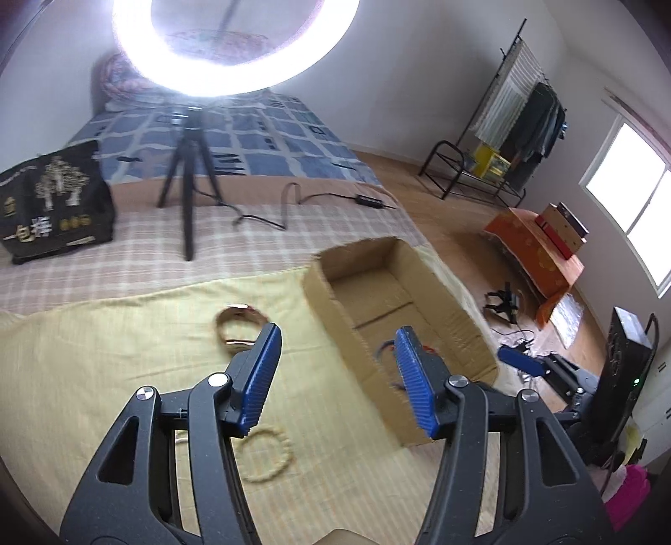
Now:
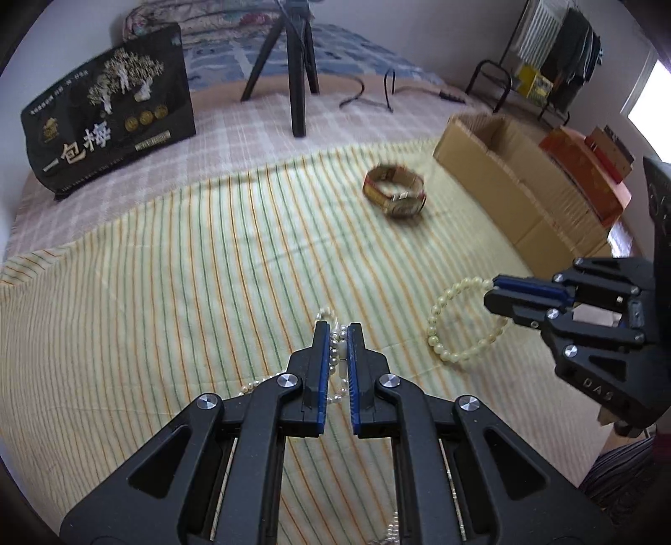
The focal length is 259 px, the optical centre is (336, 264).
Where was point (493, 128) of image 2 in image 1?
[384, 249]
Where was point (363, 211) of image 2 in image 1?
[210, 347]
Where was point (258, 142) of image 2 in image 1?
[153, 263]
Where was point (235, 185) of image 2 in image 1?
[124, 307]
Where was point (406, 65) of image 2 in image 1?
[341, 157]
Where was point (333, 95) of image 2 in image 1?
[234, 208]
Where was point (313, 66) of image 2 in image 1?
[214, 182]
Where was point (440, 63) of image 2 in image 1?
[399, 143]
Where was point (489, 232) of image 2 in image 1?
[332, 370]
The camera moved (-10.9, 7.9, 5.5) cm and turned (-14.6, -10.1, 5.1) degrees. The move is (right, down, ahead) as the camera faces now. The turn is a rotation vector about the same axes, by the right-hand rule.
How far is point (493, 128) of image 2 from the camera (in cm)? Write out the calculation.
In image 1: (384, 249)
Lens distortion: too large to triangulate
Depth by eye: about 30.3 cm
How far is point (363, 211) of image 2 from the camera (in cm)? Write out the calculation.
In image 1: (210, 347)
Lens distortion: too large to triangulate
Depth by eye: about 22.4 cm
